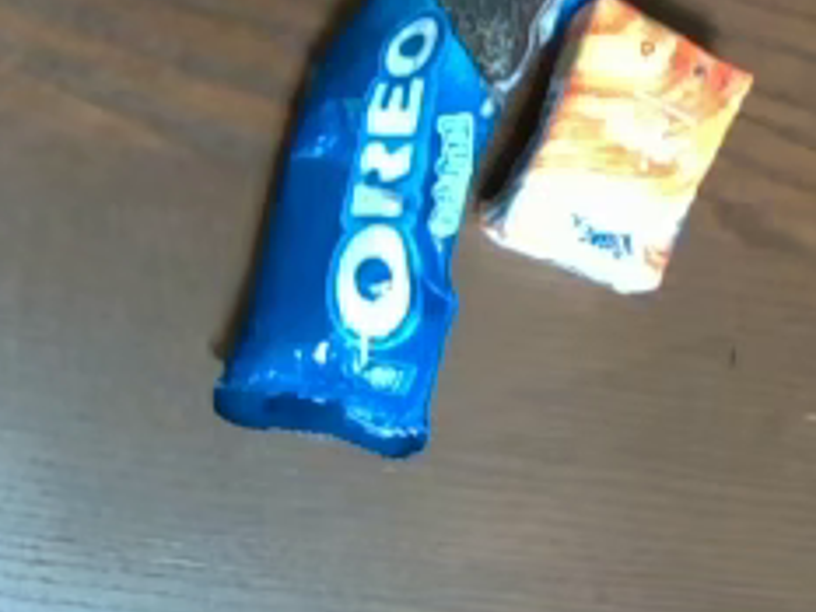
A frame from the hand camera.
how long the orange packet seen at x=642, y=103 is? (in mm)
close to 71mm
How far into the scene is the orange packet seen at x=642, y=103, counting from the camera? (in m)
Estimated at 0.316m.
